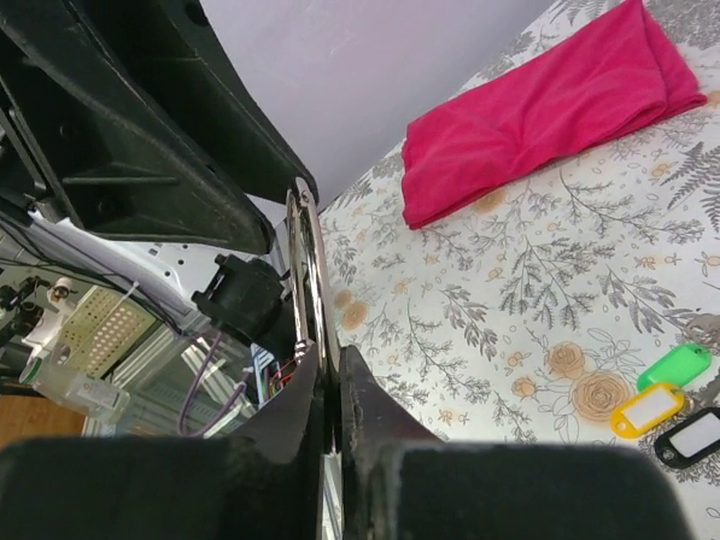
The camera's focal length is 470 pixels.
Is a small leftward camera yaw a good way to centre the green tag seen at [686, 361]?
no
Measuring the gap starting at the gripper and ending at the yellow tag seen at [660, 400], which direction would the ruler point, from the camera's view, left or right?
right
